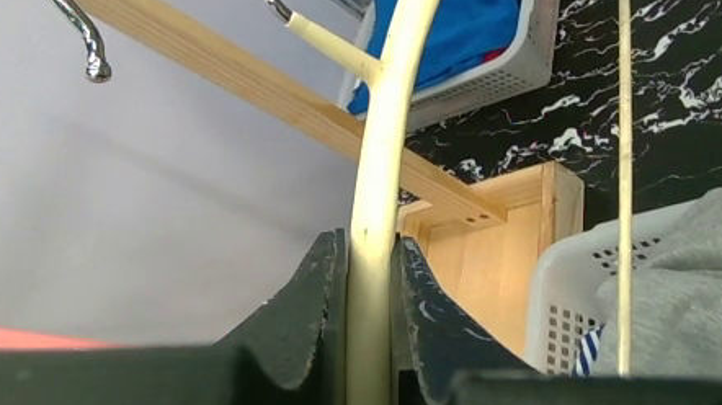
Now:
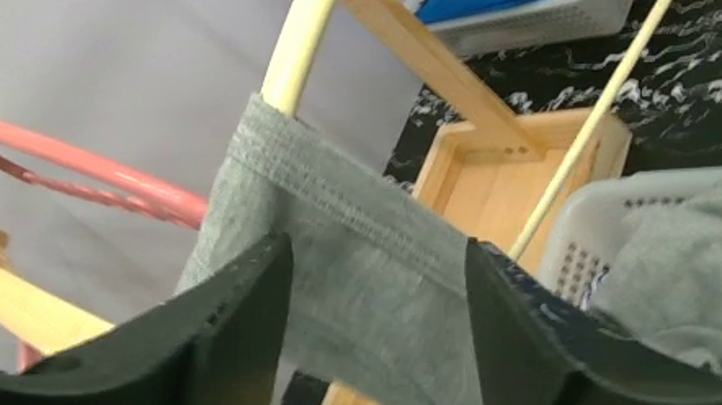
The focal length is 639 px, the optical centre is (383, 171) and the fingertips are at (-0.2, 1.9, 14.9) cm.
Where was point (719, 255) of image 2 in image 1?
[701, 314]
